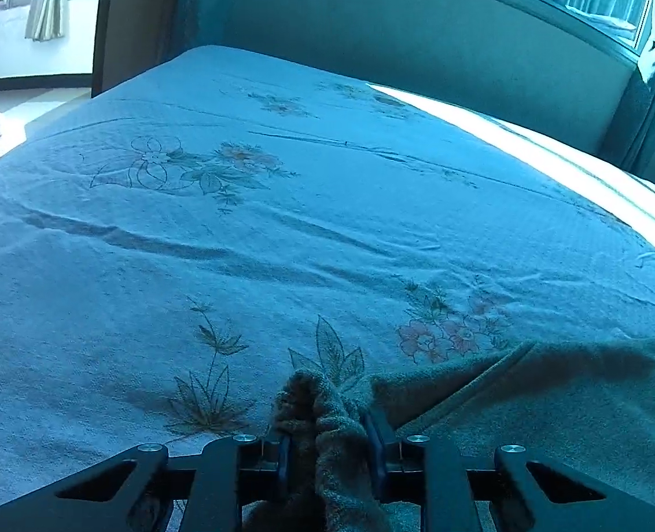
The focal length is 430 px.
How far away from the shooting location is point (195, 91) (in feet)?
1.732

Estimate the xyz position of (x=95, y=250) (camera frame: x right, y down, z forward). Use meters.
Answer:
(-0.128, -0.011, 0.216)

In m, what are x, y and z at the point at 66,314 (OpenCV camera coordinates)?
(-0.122, 0.019, 0.175)

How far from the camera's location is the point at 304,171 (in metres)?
0.373

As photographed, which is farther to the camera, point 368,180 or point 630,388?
point 368,180

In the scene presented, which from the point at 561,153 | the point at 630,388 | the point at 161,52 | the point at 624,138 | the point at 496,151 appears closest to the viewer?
the point at 630,388

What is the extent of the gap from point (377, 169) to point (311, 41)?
3.382ft

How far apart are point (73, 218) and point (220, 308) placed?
0.119 metres

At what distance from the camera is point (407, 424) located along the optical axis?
0.528ft

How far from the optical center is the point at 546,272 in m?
0.324

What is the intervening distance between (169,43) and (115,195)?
1.103m

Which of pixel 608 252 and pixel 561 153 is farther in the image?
pixel 561 153

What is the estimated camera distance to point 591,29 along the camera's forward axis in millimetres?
1245

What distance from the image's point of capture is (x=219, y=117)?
0.450 metres

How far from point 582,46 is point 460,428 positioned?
168.1 cm

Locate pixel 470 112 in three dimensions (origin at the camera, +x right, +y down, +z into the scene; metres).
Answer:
(0.331, -0.368, 0.933)

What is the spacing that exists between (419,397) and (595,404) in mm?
117

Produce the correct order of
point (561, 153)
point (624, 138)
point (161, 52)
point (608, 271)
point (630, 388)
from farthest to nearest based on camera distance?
point (624, 138), point (161, 52), point (561, 153), point (608, 271), point (630, 388)

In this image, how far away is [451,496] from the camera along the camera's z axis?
7.1 centimetres

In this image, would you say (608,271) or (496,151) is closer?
(608,271)

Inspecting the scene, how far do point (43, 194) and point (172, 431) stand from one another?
203mm

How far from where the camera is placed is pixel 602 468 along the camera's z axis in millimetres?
162

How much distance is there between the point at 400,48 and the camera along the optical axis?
4.156ft
